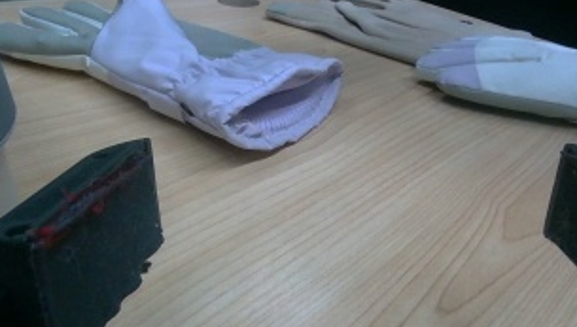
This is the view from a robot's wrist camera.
From where the picture was taken, the spot at pixel <441, 70> is about 297 mm away.
A string stretched from the spot at pixel <519, 55> to the spot at pixel <67, 40> would measure 316 mm.
Going straight from the spot at pixel <364, 89> to the spot at pixel <441, 70> covers 59 mm.
The range from the camera to the spot at pixel <99, 324> is 71 mm.
From where the picture was taken, the spot at pixel <67, 40> is about 280 mm away.
The estimated distance from the spot at pixel <195, 14> to the spot at pixel <116, 193> is 396 mm.
The distance between the lens and the spot at pixel <195, 14> is 429 mm.
The z-distance from the camera to the spot at pixel <116, 193> is 74 mm.
